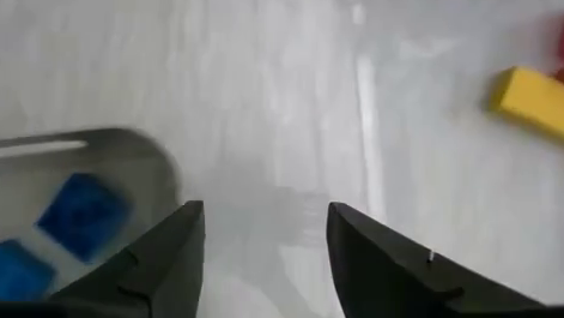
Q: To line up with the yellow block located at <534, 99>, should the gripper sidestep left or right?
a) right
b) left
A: a
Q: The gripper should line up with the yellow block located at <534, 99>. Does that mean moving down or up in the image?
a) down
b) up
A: b
